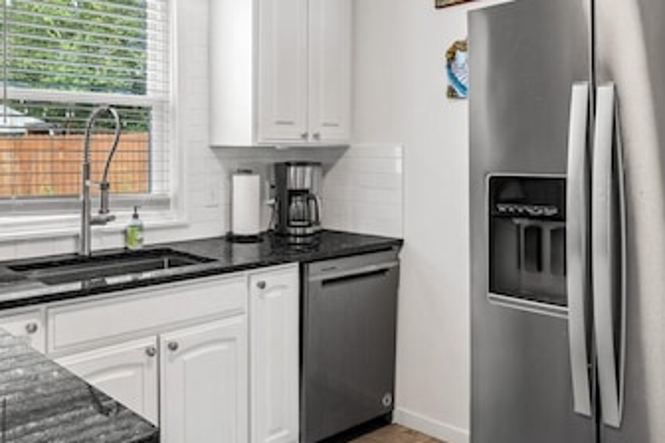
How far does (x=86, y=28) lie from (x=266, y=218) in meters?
1.32

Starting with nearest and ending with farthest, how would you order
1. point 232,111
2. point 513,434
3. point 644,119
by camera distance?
point 644,119
point 513,434
point 232,111

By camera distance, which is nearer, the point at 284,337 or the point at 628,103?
the point at 628,103

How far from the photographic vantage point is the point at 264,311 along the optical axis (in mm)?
2768

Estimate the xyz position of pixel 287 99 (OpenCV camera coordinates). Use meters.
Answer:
(-0.22, -0.59, 3.19)

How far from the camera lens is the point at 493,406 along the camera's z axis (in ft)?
7.17

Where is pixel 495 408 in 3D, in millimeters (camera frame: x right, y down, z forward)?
(484, 562, 2179)

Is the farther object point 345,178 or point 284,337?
point 345,178

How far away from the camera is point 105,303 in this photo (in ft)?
7.27

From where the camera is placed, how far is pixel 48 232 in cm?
258

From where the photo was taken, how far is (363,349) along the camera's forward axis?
3.23 meters

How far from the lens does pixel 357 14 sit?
354 centimetres

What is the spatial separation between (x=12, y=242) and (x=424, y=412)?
81.3 inches

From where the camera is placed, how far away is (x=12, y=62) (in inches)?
98.7

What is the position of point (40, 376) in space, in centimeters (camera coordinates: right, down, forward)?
(-55, 29, 123)

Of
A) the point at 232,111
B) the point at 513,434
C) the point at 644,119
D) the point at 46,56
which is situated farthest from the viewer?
the point at 232,111

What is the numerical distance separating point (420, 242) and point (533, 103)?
1.42 m

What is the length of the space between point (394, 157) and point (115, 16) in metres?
1.51

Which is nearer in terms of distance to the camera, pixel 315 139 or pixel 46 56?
pixel 46 56

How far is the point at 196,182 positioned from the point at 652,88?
6.61 feet

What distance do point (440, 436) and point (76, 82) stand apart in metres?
2.32

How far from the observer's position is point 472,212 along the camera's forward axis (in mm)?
2211

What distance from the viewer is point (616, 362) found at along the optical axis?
73.5 inches
